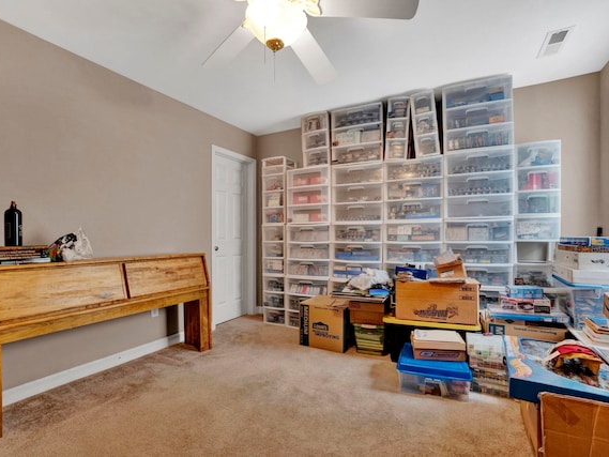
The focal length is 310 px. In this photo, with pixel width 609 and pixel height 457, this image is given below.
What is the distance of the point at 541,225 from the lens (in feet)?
9.39

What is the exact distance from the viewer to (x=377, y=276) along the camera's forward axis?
3.05 meters

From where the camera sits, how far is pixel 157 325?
120 inches

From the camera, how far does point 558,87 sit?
9.59ft

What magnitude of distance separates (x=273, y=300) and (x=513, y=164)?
297 cm

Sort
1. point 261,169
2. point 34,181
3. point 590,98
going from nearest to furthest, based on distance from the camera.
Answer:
1. point 34,181
2. point 590,98
3. point 261,169

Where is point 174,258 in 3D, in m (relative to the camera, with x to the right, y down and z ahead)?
(-1.20, 0.28, 2.84)

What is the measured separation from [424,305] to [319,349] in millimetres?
1092

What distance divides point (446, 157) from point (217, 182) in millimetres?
2654

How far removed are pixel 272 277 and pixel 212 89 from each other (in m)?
2.27

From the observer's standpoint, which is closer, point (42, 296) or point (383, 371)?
point (42, 296)

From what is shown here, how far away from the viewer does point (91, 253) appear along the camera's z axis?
2287 millimetres

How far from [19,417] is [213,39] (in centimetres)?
280

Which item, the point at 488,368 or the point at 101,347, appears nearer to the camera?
the point at 488,368

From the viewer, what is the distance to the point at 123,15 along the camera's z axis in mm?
2009

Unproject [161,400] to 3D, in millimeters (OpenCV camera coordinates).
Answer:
(-963, 1156, 2066)

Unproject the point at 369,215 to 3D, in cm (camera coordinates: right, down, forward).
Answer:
(73, -14, 350)

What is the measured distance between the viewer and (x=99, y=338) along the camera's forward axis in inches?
101

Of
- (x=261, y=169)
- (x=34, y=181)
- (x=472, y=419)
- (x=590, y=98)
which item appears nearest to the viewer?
(x=472, y=419)

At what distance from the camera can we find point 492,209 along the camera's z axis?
2960 mm

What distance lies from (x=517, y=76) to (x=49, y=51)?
12.8 feet

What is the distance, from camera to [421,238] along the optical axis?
3203 mm

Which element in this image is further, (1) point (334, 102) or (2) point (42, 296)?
(1) point (334, 102)
